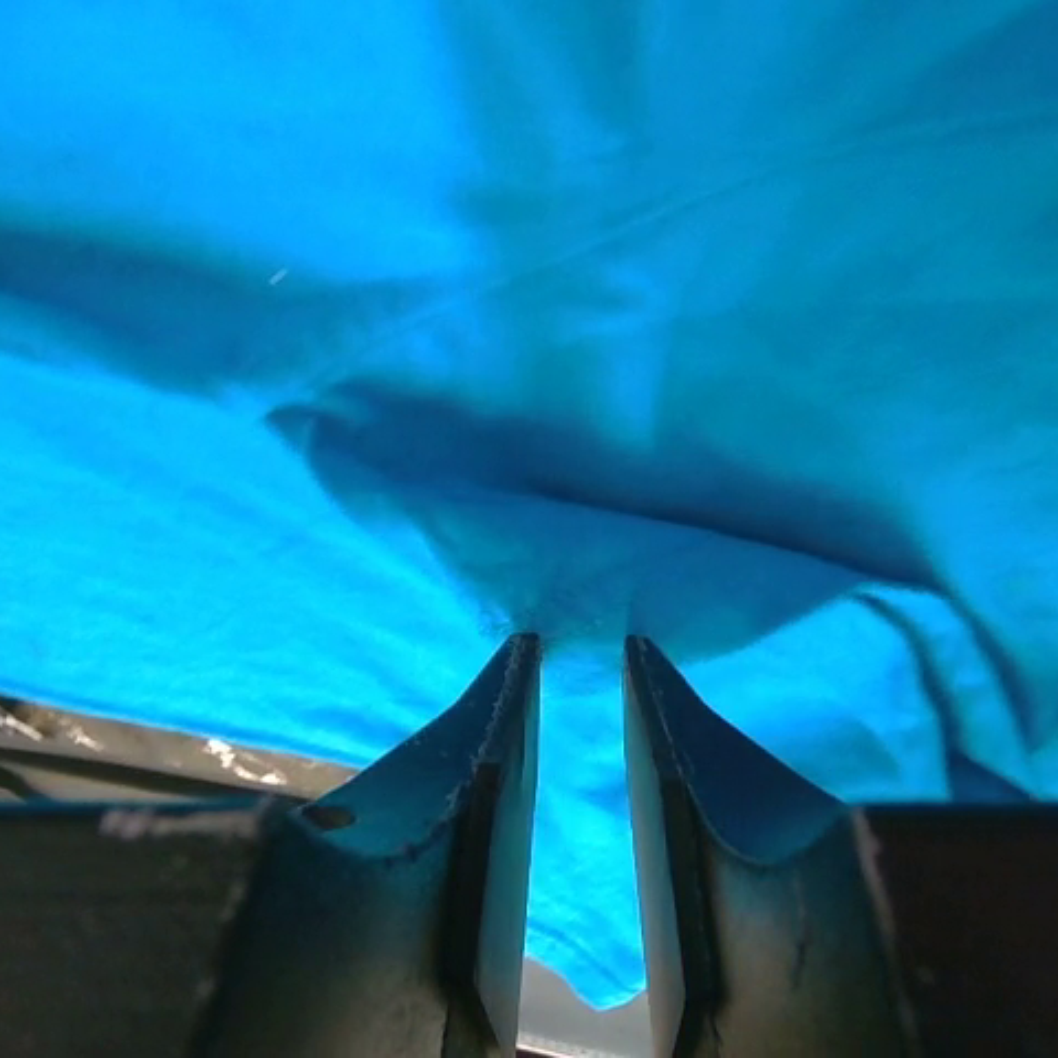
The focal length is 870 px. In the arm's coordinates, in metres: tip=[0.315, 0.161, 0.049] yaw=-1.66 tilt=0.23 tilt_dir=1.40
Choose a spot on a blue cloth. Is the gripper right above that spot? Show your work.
Blue cloth: pixel (816, 342)
Where the gripper would land: (618, 511)
Error right in the image ≈ 0.030 m
Error up in the image ≈ 0.046 m
Image right, in the arm's axes = (cos(yaw), sin(yaw)) = (cos(-1.66), sin(-1.66)) = (-0.089, -0.996)
Image up, in the arm's axes = (-sin(yaw), cos(yaw)) = (0.996, -0.089)
Move = error right × image right + error up × image up = 0.030 × (-0.089, -0.996) + 0.046 × (0.996, -0.089) = (0.043, -0.034) m
Goal = tip + move = (0.315, 0.161) + (0.043, -0.034) = (0.358, 0.127) m
Length of the move = √(0.043² + (-0.034)²) = 0.055 m
Lined up (within 0.02 m)? 0.055 ≥ 0.02, so no
